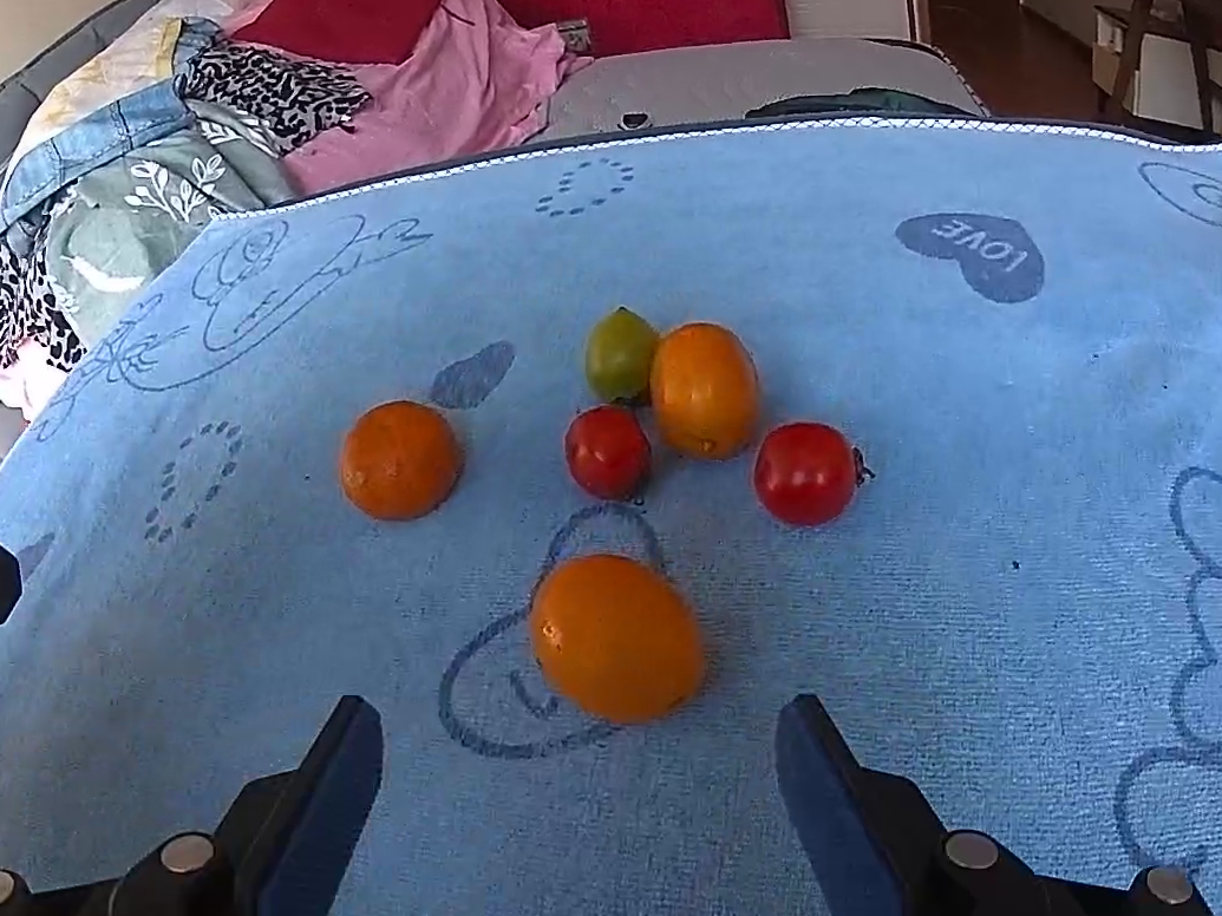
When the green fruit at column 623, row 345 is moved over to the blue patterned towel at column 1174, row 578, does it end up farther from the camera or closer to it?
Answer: Closer
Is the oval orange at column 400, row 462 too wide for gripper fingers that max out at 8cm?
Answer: No
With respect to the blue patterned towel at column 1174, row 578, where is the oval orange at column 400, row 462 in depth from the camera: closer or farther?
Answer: Farther
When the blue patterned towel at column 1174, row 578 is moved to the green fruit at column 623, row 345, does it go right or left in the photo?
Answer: Left
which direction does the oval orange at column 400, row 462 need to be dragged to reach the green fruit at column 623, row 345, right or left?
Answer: Right
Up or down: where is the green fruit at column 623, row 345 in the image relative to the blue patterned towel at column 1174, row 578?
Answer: Up
